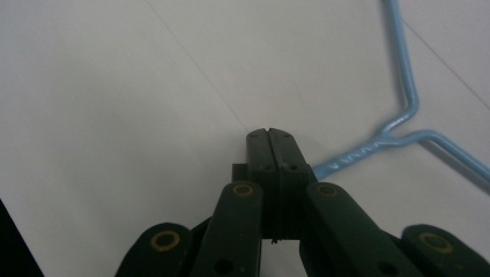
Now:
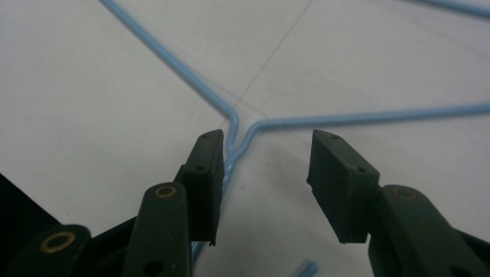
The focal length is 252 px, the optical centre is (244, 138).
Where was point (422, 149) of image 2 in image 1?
out of view
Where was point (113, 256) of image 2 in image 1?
on the gripper
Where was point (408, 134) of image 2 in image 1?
out of view
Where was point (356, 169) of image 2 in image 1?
on the gripper
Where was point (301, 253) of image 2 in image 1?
out of view
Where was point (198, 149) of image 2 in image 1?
on the gripper
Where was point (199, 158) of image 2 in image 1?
on the gripper
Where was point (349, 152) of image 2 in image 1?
on the gripper
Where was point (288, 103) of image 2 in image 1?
out of view
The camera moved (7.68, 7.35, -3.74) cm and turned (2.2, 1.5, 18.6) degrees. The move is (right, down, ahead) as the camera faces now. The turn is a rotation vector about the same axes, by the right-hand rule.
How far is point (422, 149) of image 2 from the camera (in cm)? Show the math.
Match in image 1: out of view, so can't triangulate
Depth by eye: about 12.7 cm
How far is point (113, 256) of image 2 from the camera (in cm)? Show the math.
Match in image 1: it moves with the camera, so can't triangulate
Depth by eye: about 5.7 cm
